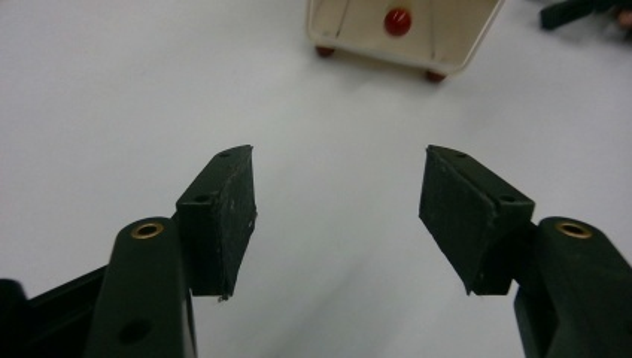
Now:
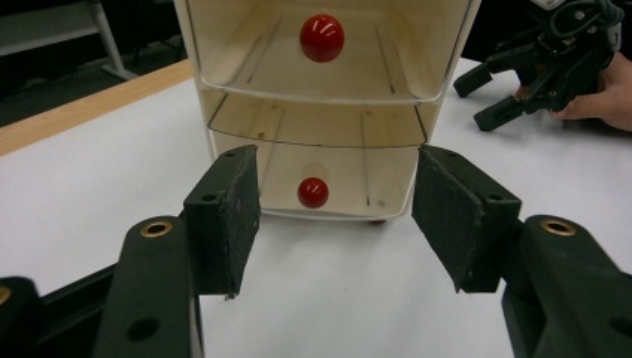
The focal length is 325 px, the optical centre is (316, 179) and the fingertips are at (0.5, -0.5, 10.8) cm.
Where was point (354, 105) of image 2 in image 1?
out of view
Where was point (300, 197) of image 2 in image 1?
[386, 25]
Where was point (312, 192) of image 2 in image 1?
[398, 21]
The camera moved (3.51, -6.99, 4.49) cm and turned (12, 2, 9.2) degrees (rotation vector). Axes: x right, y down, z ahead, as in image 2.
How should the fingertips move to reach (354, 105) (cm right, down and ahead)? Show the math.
In image 1: out of view, so can't triangulate
Depth by eye: about 16.4 cm
Right of the camera = (x - centre x) * depth / focal length = (354 - 316) * 16.4 / 325 = 1.9 cm
Down from the camera = (y - centre y) * depth / focal length = (105 - 179) * 16.4 / 325 = -3.7 cm
From the fingertips = (right, down, depth) - fingertips = (1.9, -3.7, 16.4) - (0.5, -0.5, 10.8) = (1.4, -3.2, 5.6) cm
Is that point where the fingertips would close? no
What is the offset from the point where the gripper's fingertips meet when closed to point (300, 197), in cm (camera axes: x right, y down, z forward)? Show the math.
In image 1: (386, 25)
Lens distortion: small
Corrected for the turn = (386, 25) rotated by (-12, -2, -9.2) degrees = (351, 95)
Disparity in y = 95 - 197 = -102 px
Pixels from centre = 95 - 179 = -84 px
Depth = (focal length * move down - pixels from centre * move ahead) / disparity = (325 * (-6.99) - (-84) * 4.49) / (-102) = (-2271.75 - (-377.16)) / (-102) = -1894.59 / (-102) = 18.6 cm
Right of the camera = (x - centre x) * depth / focal length = (300 - 316) * 18.6 / 325 = -0.9 cm
Down from the camera = (y - centre y) * depth / focal length = (197 - 179) * 18.6 / 325 = 1.0 cm
From the fingertips = (right, down, depth) - fingertips = (-0.9, 1.0, 18.6) - (0.5, -0.5, 10.8) = (-1.4, 1.5, 7.8) cm
Is that point where the fingertips would close? no
